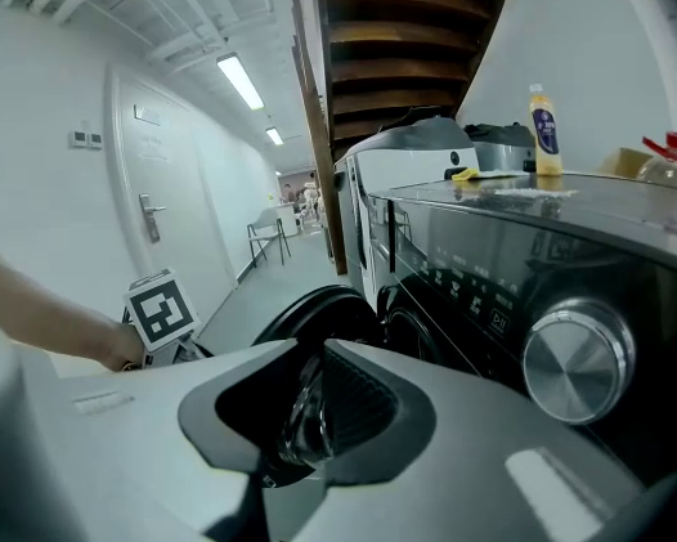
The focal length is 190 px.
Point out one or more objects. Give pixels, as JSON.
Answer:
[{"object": "silver dial", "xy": [573, 359]}]

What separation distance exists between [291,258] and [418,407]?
2.63m

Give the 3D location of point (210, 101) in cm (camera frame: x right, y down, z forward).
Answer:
(-154.7, -209.2, 156.3)

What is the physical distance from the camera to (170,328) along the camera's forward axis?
15.3 cm

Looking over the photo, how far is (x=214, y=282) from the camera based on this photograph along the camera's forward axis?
5.257 feet

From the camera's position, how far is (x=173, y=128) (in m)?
1.02

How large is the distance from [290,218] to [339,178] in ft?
8.66

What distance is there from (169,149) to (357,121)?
5.097 feet

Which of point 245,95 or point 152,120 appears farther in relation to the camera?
point 245,95

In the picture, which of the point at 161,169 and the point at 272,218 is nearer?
the point at 161,169

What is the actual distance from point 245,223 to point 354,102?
205.4 centimetres

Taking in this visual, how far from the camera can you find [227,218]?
1964 mm

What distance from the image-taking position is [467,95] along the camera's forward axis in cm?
104.5

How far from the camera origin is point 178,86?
97.1 centimetres

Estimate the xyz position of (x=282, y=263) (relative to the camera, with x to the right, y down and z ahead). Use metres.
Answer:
(-0.734, -0.095, 2.492)

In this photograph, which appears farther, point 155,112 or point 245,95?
point 245,95

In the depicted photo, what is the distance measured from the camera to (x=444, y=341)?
0.20 meters

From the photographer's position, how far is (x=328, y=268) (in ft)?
6.80
